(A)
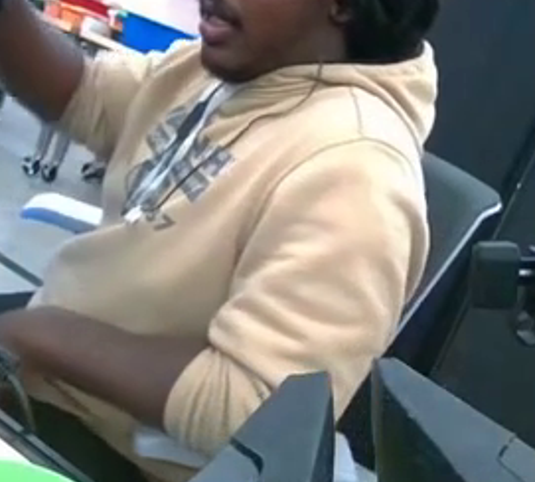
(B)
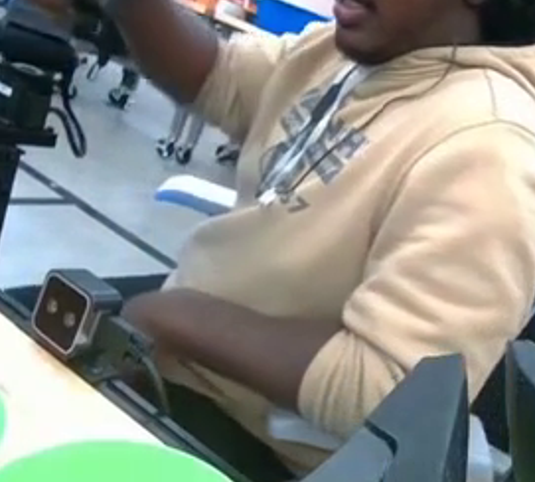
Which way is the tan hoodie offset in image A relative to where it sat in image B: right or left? left
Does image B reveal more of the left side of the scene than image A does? yes
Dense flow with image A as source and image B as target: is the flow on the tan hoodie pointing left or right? right
